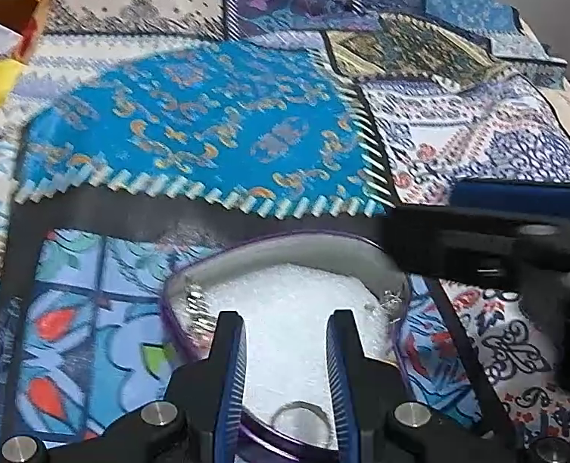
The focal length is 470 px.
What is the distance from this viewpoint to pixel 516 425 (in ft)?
0.457

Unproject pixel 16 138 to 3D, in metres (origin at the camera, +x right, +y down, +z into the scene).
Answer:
(-0.155, -0.052, 0.232)

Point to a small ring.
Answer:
[304,414]

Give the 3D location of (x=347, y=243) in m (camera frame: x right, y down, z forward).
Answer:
(0.027, 0.005, 0.201)

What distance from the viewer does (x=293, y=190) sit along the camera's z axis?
10.44 inches

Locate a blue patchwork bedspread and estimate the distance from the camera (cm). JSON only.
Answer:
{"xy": [204, 131], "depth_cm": 28.4}

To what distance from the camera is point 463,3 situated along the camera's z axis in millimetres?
693

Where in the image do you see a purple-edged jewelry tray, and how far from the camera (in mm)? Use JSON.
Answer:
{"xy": [288, 312], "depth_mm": 184}

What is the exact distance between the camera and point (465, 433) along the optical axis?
0.241 feet

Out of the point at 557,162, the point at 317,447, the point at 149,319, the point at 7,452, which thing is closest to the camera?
the point at 7,452

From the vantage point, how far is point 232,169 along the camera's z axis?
10.49 inches

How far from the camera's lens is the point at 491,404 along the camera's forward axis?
15.1cm

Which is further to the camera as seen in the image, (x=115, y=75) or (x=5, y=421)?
(x=115, y=75)

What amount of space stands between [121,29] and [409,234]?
481mm

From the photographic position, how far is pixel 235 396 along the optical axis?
0.095m

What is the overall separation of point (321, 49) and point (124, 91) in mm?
245

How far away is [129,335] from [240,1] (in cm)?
51.3

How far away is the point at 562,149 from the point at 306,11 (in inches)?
18.21

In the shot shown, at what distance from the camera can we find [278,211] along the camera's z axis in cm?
25.4
